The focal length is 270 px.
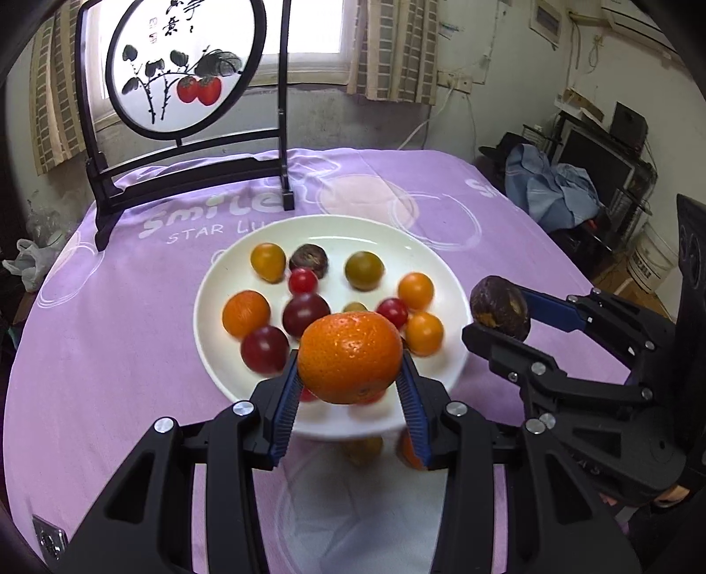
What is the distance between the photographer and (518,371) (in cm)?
10.2

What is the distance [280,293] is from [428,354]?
158mm

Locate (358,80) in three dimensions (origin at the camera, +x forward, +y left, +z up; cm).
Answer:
(73.1, -3.3, 72.3)

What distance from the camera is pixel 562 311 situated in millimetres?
126

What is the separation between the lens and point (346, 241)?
12.95 inches

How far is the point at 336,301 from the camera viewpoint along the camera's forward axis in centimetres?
27.5

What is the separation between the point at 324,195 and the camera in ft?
1.380

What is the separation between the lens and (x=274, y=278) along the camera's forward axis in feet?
0.904

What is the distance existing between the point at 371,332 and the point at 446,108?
126.4 centimetres

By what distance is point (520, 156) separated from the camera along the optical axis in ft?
2.877

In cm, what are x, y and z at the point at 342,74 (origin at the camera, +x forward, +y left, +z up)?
(77.8, 2.3, 80.7)

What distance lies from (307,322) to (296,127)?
97.7 cm

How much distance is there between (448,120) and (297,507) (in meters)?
1.358

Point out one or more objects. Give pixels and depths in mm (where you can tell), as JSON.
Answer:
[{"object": "purple-clothed worktop", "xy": [110, 318]}, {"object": "plate", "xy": [446, 283], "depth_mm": 276}]

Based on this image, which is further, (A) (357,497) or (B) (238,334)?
(B) (238,334)

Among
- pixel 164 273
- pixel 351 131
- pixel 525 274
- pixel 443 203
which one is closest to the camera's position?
pixel 164 273

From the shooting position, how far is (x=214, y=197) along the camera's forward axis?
1.324ft

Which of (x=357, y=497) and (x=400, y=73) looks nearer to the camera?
(x=357, y=497)
